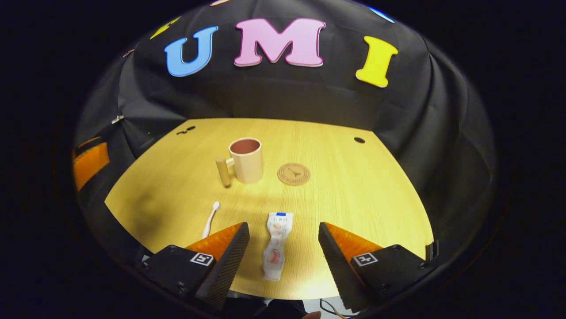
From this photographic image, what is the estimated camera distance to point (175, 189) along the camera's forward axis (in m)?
0.312

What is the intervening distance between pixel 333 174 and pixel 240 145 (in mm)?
262

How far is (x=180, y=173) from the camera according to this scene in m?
0.368

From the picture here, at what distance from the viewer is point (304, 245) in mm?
216

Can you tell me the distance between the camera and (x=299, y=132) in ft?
1.939

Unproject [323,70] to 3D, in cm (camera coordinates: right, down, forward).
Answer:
(16.8, -43.5, 45.2)

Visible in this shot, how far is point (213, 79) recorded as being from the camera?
492 millimetres

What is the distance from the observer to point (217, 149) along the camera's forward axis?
46.9cm

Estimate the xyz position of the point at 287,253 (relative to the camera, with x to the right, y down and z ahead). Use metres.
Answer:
(0.007, 0.180, 0.203)

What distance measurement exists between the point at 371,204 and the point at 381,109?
0.567m

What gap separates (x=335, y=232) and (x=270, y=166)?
31.1 centimetres

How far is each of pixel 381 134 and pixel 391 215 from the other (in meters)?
0.591

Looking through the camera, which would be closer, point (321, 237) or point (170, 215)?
point (321, 237)

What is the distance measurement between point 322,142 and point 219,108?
55.3 centimetres

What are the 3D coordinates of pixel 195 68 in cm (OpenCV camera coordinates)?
(-40.5, -49.5, 41.5)

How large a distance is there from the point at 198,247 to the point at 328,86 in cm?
68.0

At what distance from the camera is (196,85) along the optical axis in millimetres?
513

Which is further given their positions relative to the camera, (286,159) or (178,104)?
(178,104)

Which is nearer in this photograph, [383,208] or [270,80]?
[383,208]

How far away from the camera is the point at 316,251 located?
0.664 feet

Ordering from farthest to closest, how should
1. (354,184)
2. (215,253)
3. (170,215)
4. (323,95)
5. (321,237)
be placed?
(323,95) > (354,184) > (170,215) > (321,237) > (215,253)

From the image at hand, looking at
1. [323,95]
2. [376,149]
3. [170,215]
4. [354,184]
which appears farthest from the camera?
[323,95]

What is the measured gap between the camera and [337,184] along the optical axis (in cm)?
34.3
